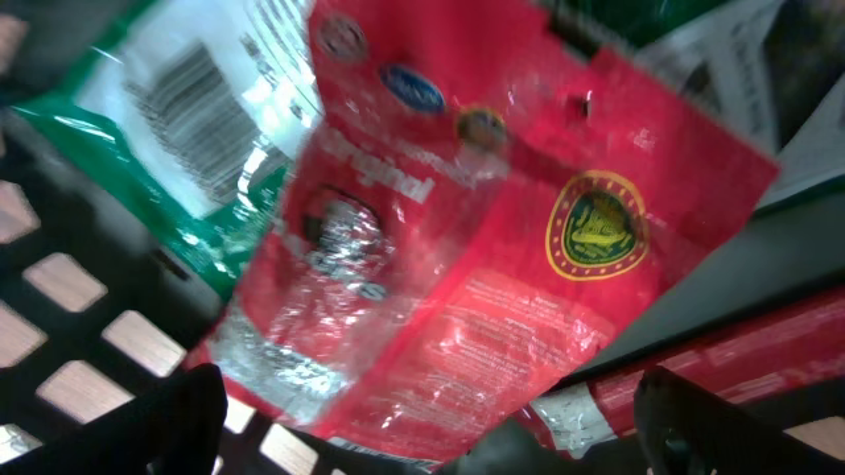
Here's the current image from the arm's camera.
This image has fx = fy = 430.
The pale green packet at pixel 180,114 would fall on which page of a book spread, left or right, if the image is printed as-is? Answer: Left
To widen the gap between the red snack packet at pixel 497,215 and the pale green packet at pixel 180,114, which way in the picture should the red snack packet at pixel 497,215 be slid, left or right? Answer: Right
